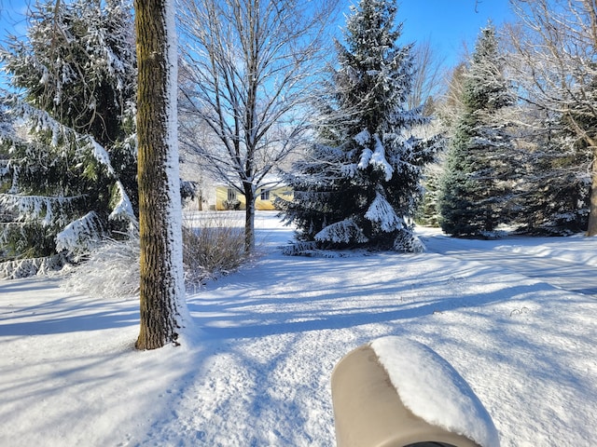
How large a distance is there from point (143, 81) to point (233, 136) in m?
5.14

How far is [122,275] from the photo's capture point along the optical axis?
17.1 feet

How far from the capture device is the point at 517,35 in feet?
30.5

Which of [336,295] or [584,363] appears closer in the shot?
[584,363]

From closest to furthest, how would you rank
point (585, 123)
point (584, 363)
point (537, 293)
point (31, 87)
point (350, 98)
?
point (584, 363), point (537, 293), point (31, 87), point (350, 98), point (585, 123)

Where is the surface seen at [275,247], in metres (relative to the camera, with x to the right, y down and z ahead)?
(-0.80, 0.84, 11.38)

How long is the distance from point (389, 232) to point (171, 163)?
7651 millimetres

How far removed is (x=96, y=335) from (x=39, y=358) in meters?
0.56

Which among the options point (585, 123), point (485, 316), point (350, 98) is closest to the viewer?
point (485, 316)

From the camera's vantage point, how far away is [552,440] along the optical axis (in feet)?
6.19

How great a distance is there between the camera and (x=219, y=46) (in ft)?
24.6

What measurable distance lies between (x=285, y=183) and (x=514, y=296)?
649 centimetres

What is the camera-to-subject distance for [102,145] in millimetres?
7465

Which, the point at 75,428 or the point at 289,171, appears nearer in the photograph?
the point at 75,428

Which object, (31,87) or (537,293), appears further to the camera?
(31,87)

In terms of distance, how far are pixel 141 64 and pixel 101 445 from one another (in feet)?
9.74

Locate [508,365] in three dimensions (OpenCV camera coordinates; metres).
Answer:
(1.78, 1.21, 2.74)

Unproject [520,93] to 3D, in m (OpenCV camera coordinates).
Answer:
(8.28, -4.87, 12.09)

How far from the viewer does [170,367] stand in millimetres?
2701

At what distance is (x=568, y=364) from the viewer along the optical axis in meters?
2.77

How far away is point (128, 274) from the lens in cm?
521

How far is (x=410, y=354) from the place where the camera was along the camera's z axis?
1.37m

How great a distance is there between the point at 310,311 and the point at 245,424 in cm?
220
